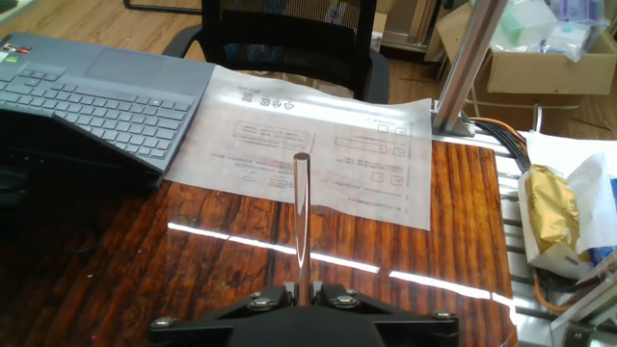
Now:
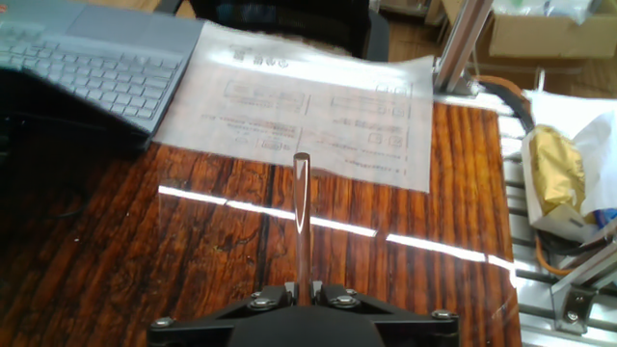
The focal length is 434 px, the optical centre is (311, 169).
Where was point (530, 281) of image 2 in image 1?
[530, 318]
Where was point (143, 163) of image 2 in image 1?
[154, 201]
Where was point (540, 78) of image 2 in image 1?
[537, 116]
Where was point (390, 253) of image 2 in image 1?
[393, 289]
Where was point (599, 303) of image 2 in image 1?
[597, 339]
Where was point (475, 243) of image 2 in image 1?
[476, 280]
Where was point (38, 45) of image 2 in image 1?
[57, 88]
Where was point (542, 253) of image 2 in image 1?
[540, 290]
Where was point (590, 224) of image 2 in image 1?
[585, 261]
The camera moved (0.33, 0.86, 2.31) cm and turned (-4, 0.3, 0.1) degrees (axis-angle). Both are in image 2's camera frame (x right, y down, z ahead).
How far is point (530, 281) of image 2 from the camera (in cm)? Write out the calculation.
Match in image 1: (530, 318)
Lens distortion: small
With the camera's turn undone = (530, 318) rotated by (4, -0.3, -0.1) degrees = (523, 284)
Shift in x = 523 − 530 = -7 px, too small to triangulate
Depth ≈ 46.3 cm
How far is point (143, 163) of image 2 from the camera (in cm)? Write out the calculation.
Match in image 1: (154, 201)
Lens distortion: small
With the camera's turn undone = (154, 201) rotated by (4, -0.3, -0.1) degrees = (152, 171)
Shift in x = 152 − 143 = 9 px, too small to triangulate
Depth ≈ 52.1 cm
